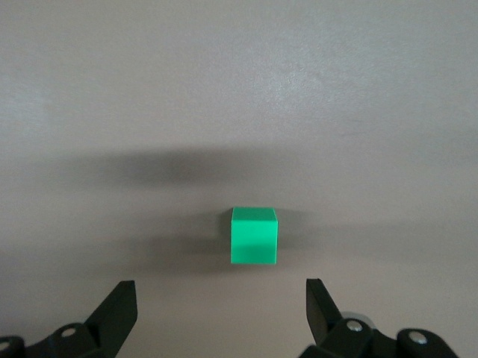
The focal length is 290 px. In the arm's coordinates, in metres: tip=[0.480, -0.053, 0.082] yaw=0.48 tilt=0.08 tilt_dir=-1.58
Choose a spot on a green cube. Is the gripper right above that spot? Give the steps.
Green cube: at (255, 225)
Going straight down, the gripper lands at: (228, 245)
Offset right in the image ≈ 0.020 m
Offset up in the image ≈ 0.015 m
Image right, in the arm's axes = (cos(yaw), sin(yaw)) = (cos(0.48), sin(0.48)) = (0.887, 0.462)
Image up, in the arm's axes = (-sin(yaw), cos(yaw)) = (-0.462, 0.887)
Move = offset right × image right + offset up × image up = 0.020 × (0.887, 0.462) + 0.015 × (-0.462, 0.887) = (0.011, 0.023) m
Goal = tip + move = (0.480, -0.053) + (0.011, 0.023) = (0.491, -0.030) m
Length of the move = √(0.011² + 0.023²) = 0.025 m
Lined up (within 0.02 m)? 0.025 ≥ 0.02, so no
